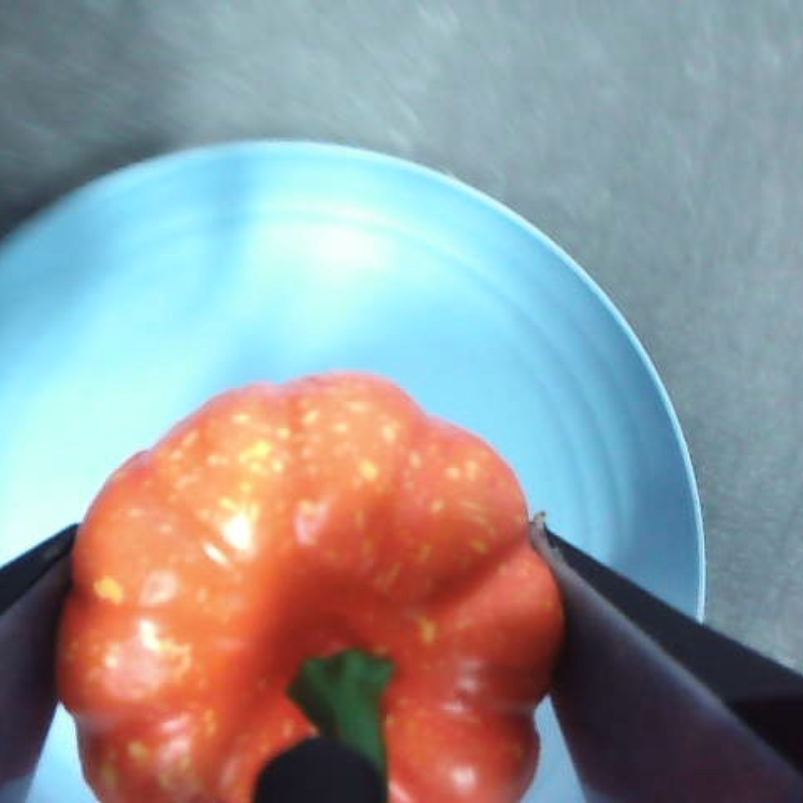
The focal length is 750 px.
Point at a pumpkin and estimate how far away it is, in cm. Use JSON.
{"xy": [310, 586], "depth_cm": 9.6}
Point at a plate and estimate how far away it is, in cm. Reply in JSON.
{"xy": [260, 285], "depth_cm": 21.7}
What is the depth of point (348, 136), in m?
0.235
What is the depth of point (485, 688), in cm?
9.8
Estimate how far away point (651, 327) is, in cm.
23.2
